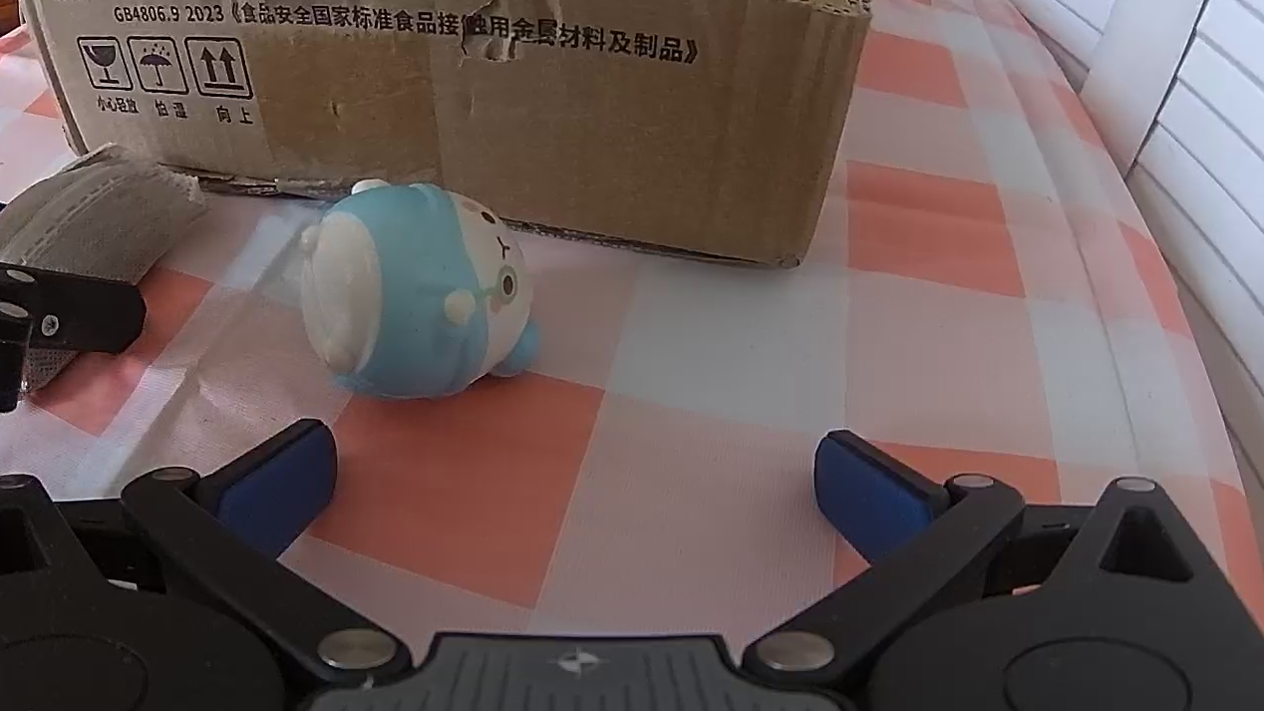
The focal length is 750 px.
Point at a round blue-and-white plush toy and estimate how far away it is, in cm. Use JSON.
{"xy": [417, 286], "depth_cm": 13.5}
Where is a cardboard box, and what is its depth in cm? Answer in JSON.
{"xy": [583, 98], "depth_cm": 17.0}
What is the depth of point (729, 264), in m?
0.198
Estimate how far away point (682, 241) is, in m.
0.193
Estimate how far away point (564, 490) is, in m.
0.149
